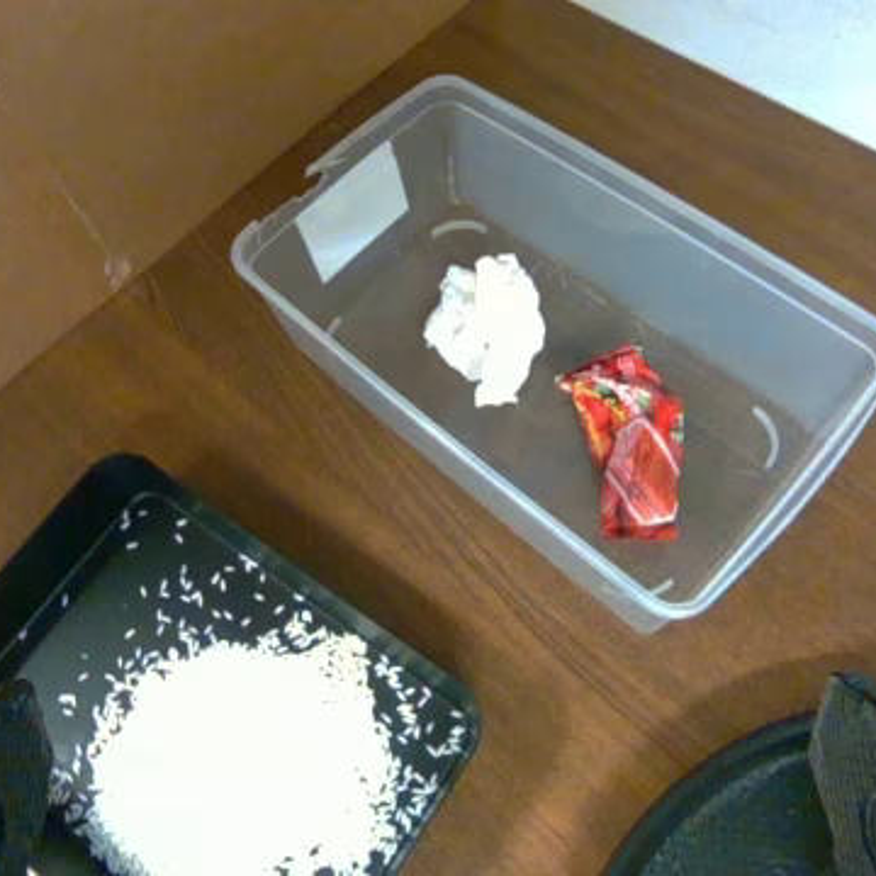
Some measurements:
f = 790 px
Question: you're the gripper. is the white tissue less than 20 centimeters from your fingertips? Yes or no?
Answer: no

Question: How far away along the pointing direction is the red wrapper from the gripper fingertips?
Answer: 33.3 centimeters forward.

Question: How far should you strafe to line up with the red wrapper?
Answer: From here, 10.4 centimeters right.

